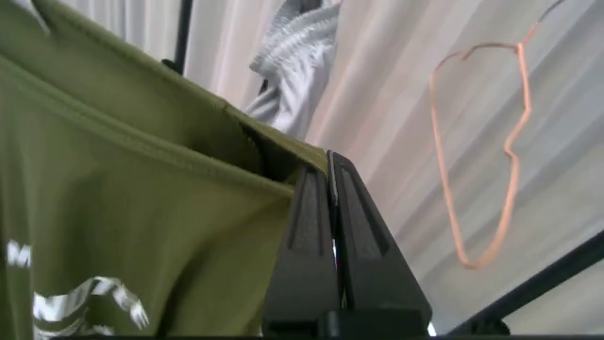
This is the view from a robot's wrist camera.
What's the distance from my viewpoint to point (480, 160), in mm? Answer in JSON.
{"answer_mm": 916}
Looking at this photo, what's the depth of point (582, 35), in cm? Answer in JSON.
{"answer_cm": 69.0}
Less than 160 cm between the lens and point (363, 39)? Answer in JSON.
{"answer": true}
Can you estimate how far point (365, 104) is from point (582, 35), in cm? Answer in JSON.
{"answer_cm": 58.2}
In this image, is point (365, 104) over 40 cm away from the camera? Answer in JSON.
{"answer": true}
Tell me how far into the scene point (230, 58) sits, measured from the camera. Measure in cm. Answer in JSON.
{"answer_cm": 136.9}
